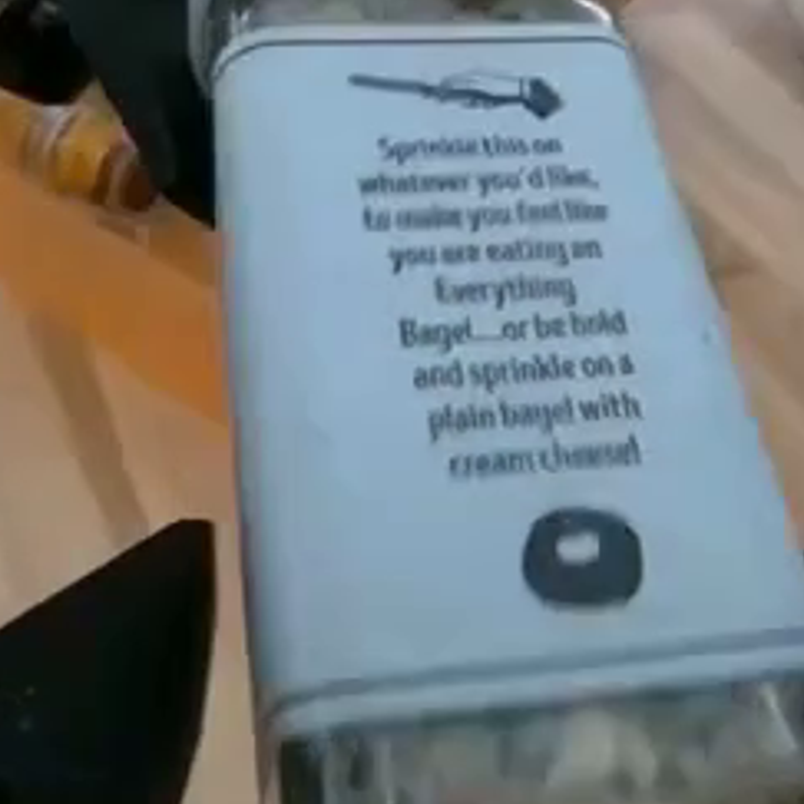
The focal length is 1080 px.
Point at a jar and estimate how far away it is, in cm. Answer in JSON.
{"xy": [554, 722], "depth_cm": 7.0}
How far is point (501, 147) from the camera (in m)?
0.094
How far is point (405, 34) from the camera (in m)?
0.102
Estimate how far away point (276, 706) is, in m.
0.071
